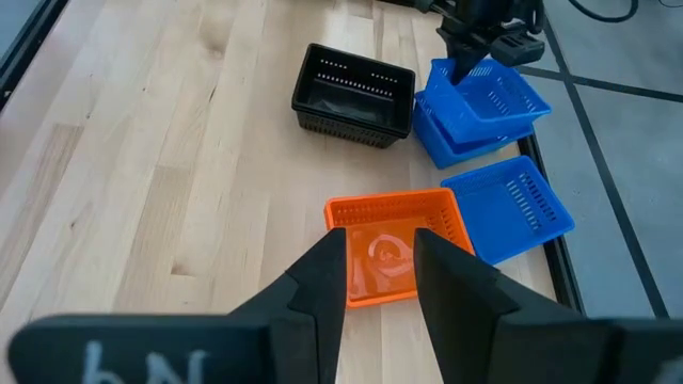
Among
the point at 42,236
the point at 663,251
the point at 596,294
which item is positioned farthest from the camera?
the point at 663,251

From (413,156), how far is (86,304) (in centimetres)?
43.0

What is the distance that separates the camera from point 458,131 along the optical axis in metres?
0.44

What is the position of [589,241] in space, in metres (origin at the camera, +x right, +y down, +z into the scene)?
(1.126, 0.220, 1.545)

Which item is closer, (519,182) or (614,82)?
(519,182)

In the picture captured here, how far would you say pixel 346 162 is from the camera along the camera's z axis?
480mm

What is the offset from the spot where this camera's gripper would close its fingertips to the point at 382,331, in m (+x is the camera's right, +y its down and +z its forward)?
(0.036, 0.137, 0.277)

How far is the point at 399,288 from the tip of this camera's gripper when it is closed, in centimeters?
32.1

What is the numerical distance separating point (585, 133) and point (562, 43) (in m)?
0.80

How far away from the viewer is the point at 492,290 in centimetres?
6.8

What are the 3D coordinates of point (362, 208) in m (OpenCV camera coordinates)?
(0.025, 0.018, 0.403)

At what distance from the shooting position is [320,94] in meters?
0.51

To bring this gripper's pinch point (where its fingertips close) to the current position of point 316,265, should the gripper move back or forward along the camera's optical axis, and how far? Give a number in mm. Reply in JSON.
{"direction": "back", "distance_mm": 30}

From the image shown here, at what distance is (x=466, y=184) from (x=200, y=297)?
35.6 centimetres

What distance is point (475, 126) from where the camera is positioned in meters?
0.42

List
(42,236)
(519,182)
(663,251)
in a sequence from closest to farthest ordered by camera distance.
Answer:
(42,236)
(519,182)
(663,251)

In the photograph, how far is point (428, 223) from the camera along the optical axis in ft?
1.47

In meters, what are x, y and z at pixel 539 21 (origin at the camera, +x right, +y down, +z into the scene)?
(0.235, -0.203, 0.404)

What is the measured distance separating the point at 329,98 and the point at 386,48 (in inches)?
7.19

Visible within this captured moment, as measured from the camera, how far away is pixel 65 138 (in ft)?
1.36

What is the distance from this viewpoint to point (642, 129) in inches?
80.53

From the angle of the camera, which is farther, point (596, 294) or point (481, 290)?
point (596, 294)

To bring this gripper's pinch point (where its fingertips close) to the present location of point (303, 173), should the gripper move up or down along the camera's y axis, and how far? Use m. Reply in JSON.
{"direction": "up", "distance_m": 0.045}

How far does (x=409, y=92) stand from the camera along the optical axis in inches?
19.06

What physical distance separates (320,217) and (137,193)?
0.22 meters

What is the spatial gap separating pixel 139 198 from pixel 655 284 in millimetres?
2015

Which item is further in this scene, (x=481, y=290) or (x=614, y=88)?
(x=614, y=88)
